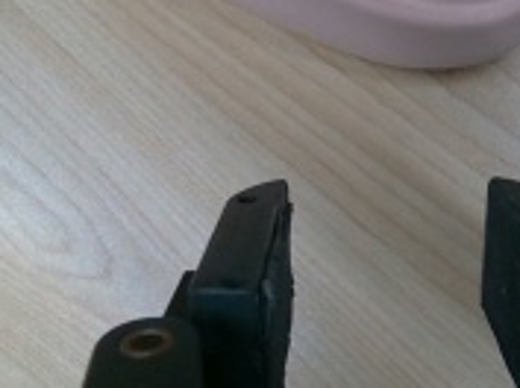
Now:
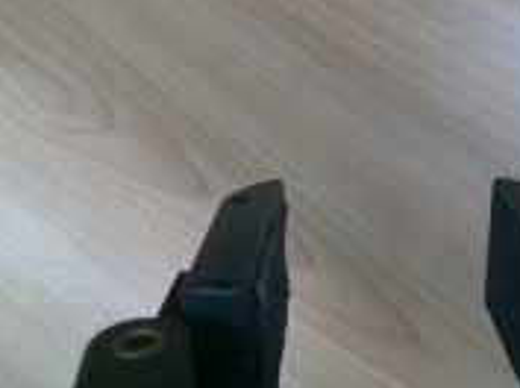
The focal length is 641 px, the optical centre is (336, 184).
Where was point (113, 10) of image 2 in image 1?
[121, 138]
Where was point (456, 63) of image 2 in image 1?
hidden
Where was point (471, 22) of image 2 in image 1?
out of view
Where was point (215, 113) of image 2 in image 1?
hidden
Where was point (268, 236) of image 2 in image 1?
on the gripper
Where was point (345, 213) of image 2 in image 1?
out of view
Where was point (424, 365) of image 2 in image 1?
out of view
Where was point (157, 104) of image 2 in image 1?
[163, 254]
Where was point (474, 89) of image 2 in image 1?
out of view
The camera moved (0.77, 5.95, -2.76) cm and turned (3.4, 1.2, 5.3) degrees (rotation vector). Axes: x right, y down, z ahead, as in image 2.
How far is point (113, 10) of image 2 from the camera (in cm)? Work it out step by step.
Match in image 1: (121, 138)
Lens distortion: small
Without the rotation = (121, 138) rotated by (-3.4, -1.2, -5.3) degrees = (105, 197)
Parallax in y = 197 - 10 = 187 px
Pixels from centre = 197 - 184 = 13 px
Depth = (focal length × move down - pixels from centre × move ahead) / parallax = (641 × 5.95 - 13 × (-2.76)) / 187 = (3813.95 - (-35.88)) / 187 = 3849.83 / 187 = 20.6 cm
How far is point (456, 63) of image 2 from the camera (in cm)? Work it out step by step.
Match in image 1: hidden, so can't triangulate
Estimated depth ≈ 20.3 cm
